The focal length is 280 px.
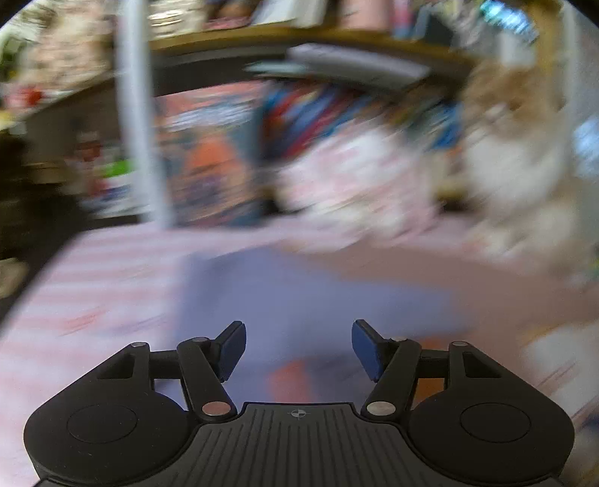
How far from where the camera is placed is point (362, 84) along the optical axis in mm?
460

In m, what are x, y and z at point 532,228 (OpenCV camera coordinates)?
(0.375, -0.031, 0.339)

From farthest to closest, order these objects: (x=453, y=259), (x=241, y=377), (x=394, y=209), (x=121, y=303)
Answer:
(x=394, y=209) → (x=453, y=259) → (x=121, y=303) → (x=241, y=377)

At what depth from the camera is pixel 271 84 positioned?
45.8cm

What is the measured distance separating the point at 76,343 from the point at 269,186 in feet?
1.241

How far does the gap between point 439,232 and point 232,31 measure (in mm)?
472

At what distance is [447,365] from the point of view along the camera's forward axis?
0.079 m

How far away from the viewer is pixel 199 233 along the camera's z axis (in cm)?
42.5

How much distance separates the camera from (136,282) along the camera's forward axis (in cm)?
32.0

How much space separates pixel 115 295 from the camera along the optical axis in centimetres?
29.6

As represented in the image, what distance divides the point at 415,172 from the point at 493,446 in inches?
16.19

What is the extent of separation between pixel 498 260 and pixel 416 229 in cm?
14.7

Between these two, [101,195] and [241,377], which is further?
[101,195]

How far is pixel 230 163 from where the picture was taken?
0.409 metres

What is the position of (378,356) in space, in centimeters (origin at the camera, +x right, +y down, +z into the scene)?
(3.0, 4.2, 9.8)

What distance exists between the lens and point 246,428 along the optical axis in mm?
51

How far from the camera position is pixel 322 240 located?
40.0cm

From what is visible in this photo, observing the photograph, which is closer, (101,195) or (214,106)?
(214,106)

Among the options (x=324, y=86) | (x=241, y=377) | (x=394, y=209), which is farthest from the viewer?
(x=324, y=86)

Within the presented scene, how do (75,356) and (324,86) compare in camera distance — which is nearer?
(75,356)

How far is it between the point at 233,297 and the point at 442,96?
0.583 metres

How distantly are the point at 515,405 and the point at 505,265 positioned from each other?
400mm

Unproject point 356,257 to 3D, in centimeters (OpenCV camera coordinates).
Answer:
(7.4, 1.8, 36.0)
